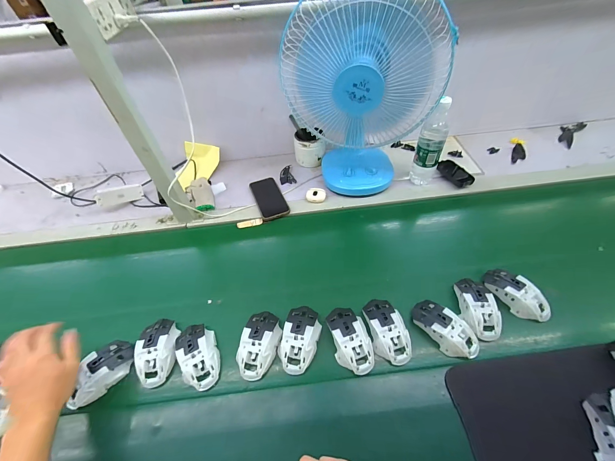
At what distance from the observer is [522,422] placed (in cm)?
46.9

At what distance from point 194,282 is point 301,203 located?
39.0cm

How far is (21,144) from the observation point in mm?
772

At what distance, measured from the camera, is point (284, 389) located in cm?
44.0

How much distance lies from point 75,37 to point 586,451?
969 mm

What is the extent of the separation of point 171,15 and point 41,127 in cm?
55.3

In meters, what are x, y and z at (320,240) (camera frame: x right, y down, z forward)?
(0.038, 0.030, 0.790)

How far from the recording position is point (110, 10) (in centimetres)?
48.4

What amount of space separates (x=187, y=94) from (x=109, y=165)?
462 millimetres

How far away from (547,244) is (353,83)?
3.863 feet

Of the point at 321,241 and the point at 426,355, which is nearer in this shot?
the point at 426,355

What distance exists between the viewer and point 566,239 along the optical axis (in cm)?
104.0

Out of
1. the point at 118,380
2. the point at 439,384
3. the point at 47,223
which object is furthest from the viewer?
the point at 47,223

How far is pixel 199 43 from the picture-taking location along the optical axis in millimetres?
629

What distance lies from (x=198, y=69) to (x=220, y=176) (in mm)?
285

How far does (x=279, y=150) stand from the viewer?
88.9 cm

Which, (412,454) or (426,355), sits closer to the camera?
(412,454)

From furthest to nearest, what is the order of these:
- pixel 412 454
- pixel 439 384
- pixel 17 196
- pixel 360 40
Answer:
1. pixel 17 196
2. pixel 360 40
3. pixel 439 384
4. pixel 412 454

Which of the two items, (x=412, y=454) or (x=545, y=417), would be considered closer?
(x=412, y=454)

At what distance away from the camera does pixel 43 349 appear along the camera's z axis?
15.80 inches

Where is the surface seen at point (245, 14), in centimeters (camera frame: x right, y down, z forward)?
(-14.1, -49.1, 60.7)

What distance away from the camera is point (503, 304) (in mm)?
511

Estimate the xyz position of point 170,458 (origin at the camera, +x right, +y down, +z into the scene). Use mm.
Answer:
(-202, 336, 394)
